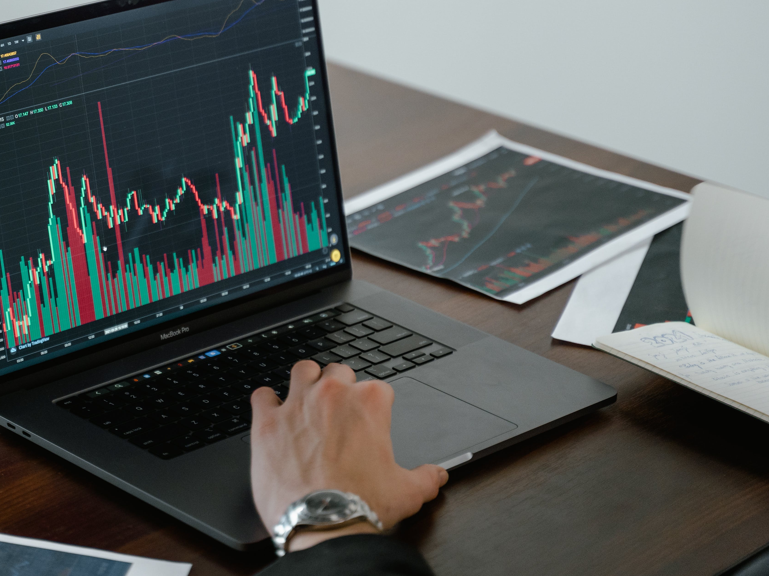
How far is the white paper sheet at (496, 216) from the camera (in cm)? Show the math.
Opposite edges: (346, 221), (689, 201)
Real size ≈ 31.6 cm
Apparent size = √((689 - 346)² + (221 - 201)²) = 344 px
Focal length ≈ 2620 px
Distance = focal length · real size / apparent size = 2620 · 31.6 / 344 = 240.7 cm
